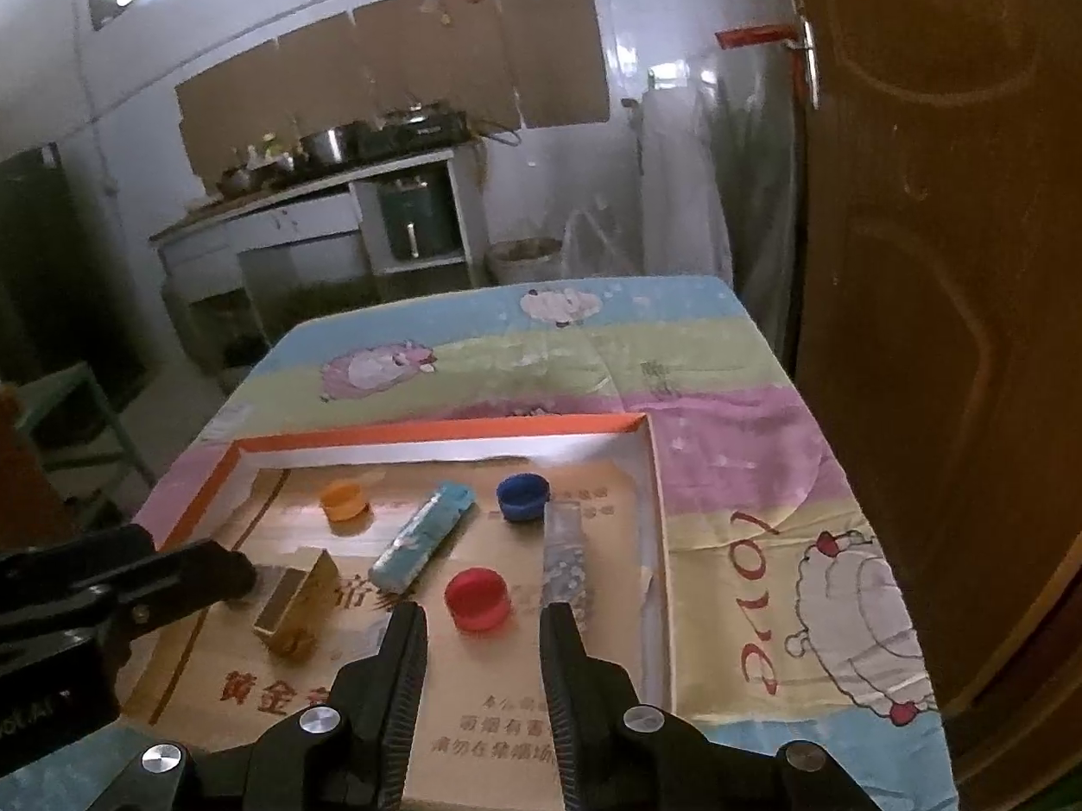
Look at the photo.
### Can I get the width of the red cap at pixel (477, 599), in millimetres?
About 31 mm, judging by the image.

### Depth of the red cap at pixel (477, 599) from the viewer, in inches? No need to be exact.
Maybe 10 in.

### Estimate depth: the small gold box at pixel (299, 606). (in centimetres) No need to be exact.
Maybe 27 cm.

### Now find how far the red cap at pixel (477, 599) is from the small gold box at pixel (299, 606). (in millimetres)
roughly 97 mm

